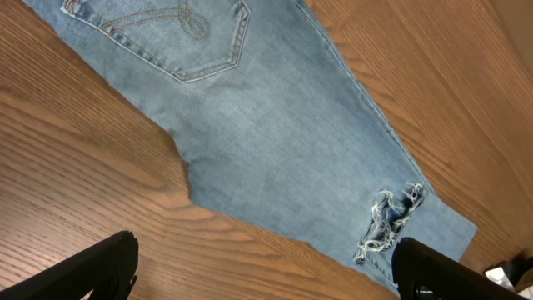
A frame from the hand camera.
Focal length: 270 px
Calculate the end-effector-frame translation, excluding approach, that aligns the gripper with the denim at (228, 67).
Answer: 4.5 cm to the left; 2.3 cm up
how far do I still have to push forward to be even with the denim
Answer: 25.0 cm
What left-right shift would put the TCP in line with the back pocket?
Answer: 8.9 cm to the left
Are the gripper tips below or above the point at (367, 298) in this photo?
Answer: above
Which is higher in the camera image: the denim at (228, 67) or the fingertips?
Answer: the denim at (228, 67)
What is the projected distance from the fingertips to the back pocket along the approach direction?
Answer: 24.3 cm
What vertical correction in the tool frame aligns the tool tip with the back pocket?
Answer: 5.9 cm up
